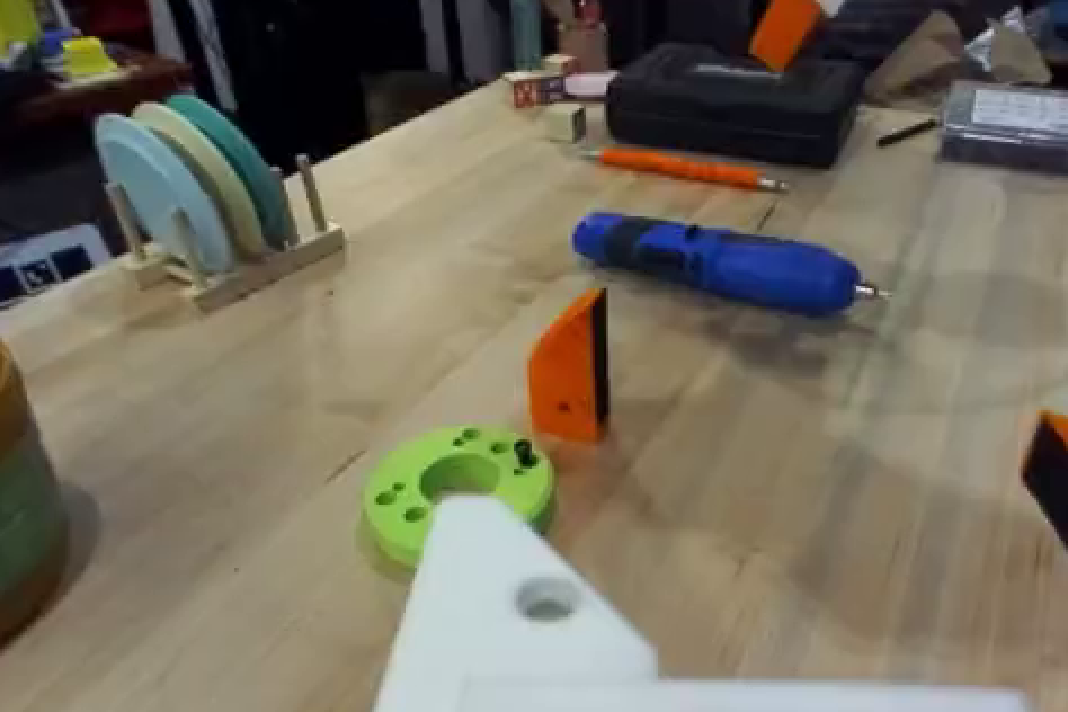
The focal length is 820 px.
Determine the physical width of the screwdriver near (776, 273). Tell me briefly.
The screwdriver near (776, 273) has a width of 4.3 cm.
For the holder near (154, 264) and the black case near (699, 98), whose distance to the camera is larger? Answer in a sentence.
For the holder near (154, 264) versus the black case near (699, 98), the deeper object is the black case.
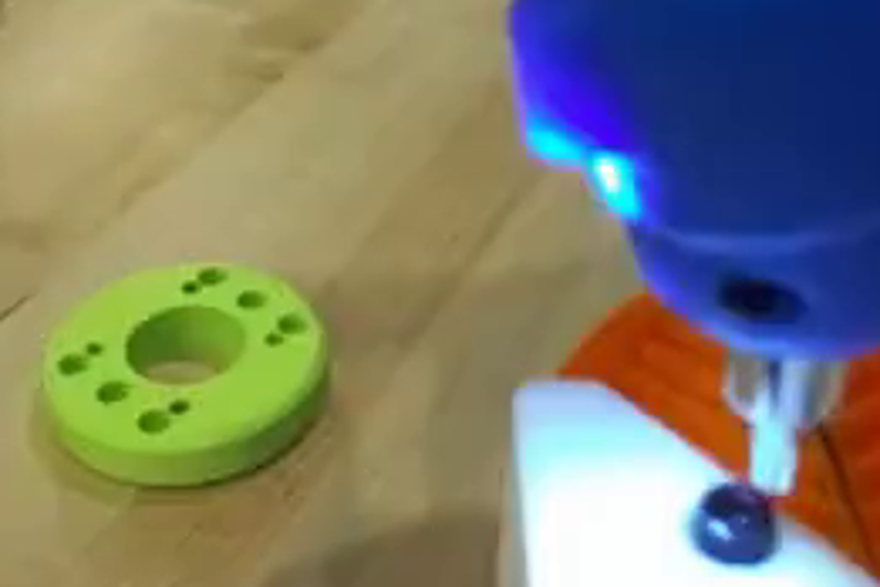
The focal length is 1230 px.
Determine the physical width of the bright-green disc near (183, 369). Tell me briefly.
The bright-green disc near (183, 369) has a width of 8.7 cm.
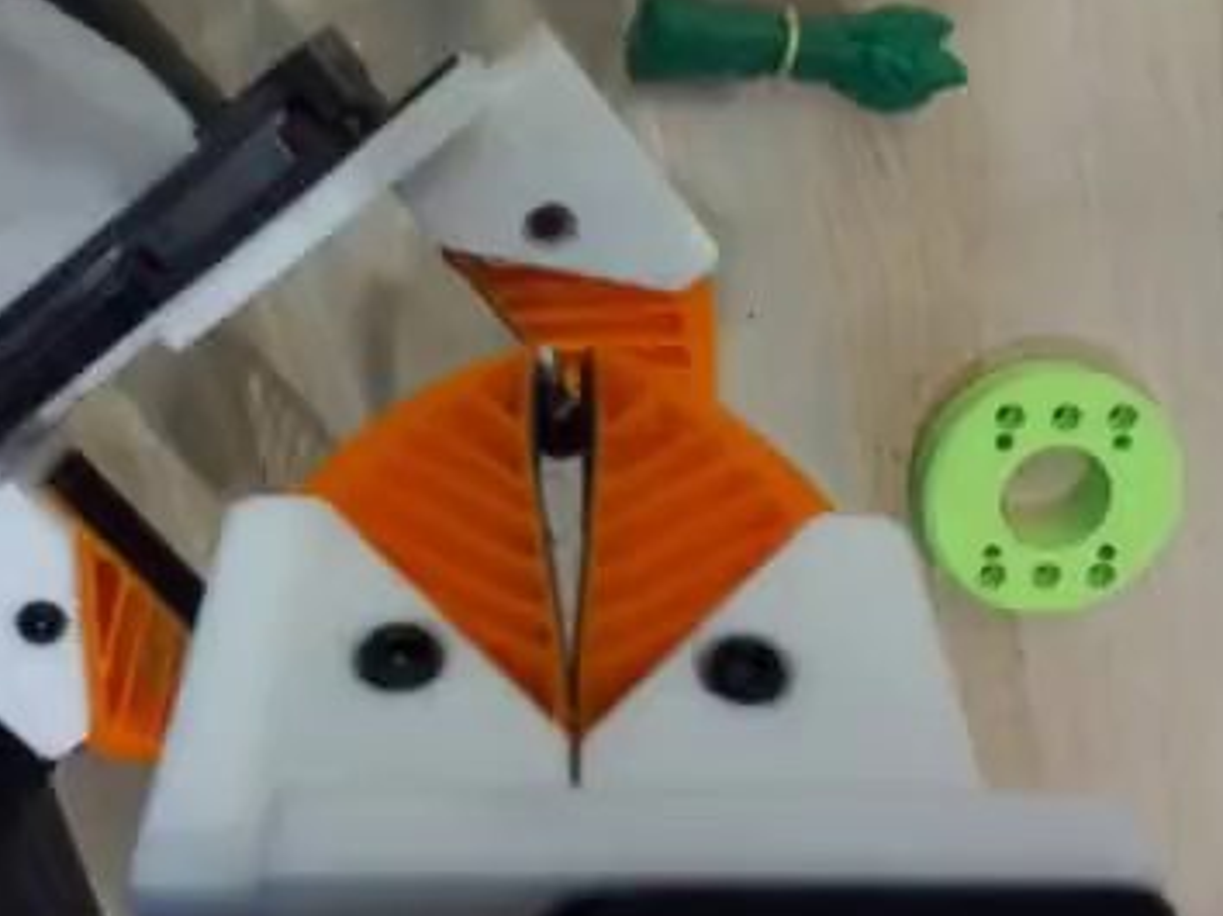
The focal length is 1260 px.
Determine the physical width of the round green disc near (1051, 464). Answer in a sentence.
The round green disc near (1051, 464) has a width of 9.0 cm.
